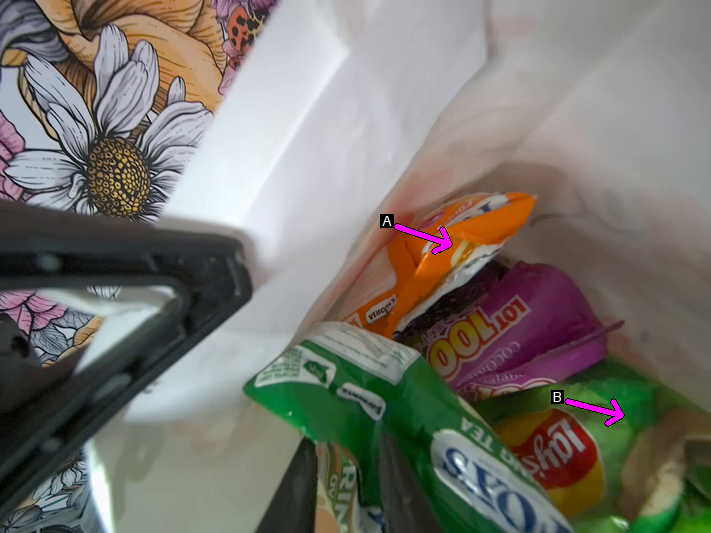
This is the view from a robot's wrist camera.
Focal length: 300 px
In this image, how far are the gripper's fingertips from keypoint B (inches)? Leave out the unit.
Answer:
5.7
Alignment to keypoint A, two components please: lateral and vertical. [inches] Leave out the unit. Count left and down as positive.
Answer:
(-1.9, -1.6)
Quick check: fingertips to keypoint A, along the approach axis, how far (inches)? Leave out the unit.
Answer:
2.5
